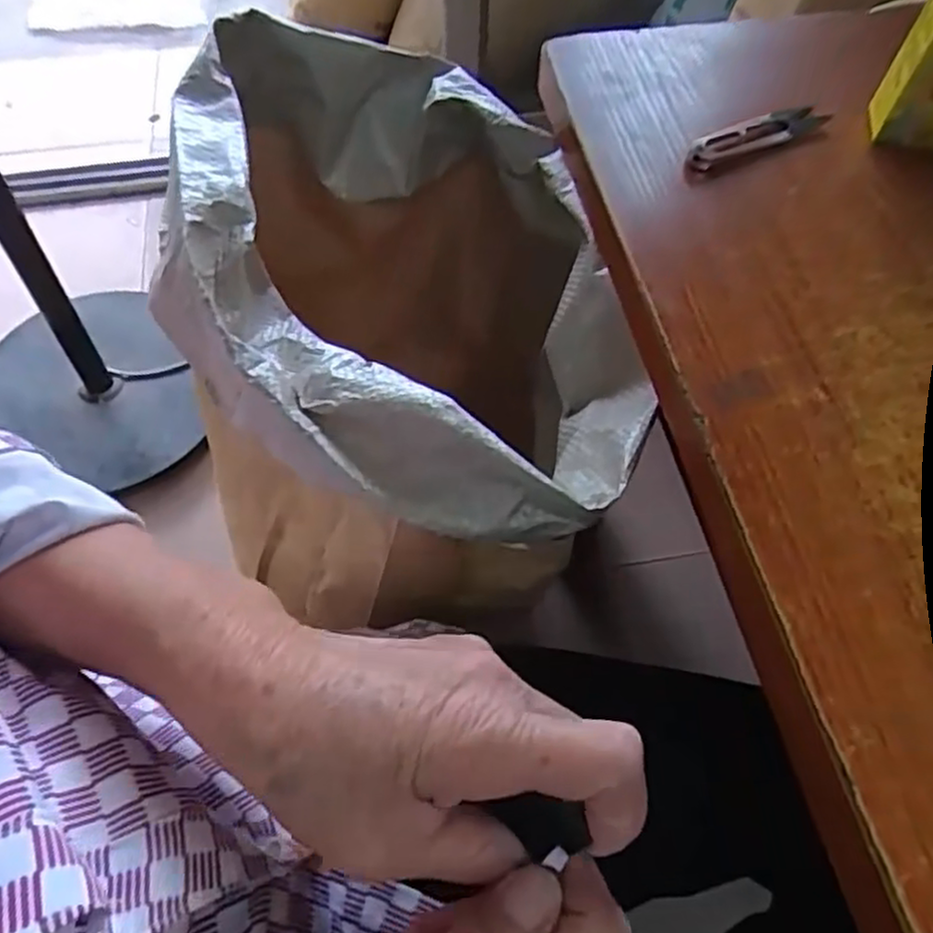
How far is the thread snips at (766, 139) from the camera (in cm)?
43.8
